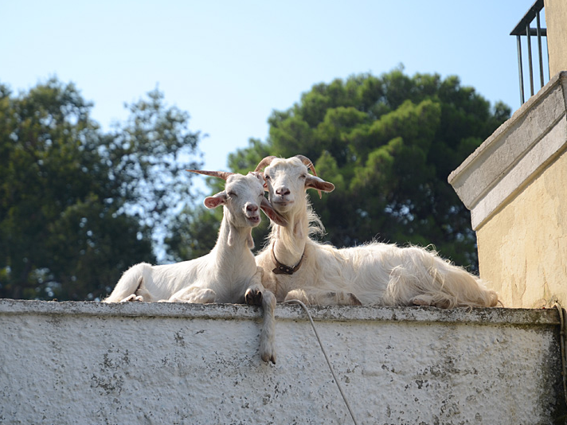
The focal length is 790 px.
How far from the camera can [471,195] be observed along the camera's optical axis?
21.5 ft

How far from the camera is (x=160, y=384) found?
4536 mm

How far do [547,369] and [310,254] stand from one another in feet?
7.04

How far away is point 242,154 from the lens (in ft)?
67.8

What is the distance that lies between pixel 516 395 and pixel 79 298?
54.4ft

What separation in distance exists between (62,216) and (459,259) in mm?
10716

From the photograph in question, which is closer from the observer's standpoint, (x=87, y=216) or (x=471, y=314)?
(x=471, y=314)

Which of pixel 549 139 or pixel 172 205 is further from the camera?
pixel 172 205

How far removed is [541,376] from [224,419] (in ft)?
6.64

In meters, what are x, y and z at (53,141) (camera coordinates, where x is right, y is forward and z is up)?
(-6.72, 23.16, 2.08)

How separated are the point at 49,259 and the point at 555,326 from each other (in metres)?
17.5

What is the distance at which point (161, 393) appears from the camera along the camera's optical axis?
4516mm

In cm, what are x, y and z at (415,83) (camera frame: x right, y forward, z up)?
(366, 2201, 357)

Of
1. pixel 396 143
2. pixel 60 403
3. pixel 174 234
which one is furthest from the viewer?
pixel 174 234

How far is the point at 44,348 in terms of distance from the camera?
14.8 feet

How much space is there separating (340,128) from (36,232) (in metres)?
8.56

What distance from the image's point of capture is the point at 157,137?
24.1 metres

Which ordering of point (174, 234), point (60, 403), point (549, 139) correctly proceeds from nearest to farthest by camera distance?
point (60, 403) < point (549, 139) < point (174, 234)

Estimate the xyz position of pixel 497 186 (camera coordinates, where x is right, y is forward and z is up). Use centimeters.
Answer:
(165, 613, 20)

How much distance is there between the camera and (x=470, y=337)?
5.00 meters

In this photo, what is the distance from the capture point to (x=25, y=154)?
2208 cm

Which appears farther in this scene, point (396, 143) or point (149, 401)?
point (396, 143)

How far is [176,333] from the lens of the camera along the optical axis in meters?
4.67
